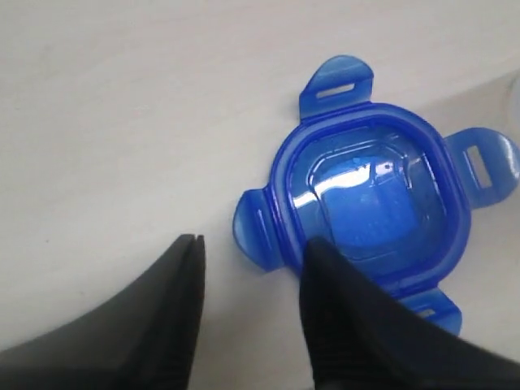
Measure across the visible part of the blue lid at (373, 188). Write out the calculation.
True size ≈ 8.7 cm
Edges: (278, 152), (469, 226)
Apparent size = √((469 − 278)² + (226 − 152)²) = 205 px
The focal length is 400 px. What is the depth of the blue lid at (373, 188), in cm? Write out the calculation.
Depth = focal length × true size ÷ apparent size = 400 × 8.7 ÷ 205 = 17.0 cm
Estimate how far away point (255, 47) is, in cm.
19.7
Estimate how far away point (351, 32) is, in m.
0.201
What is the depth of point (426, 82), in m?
0.197
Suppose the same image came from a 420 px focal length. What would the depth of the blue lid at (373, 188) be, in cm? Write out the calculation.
Depth = focal length × true size ÷ apparent size = 420 × 8.7 ÷ 205 = 17.8 cm
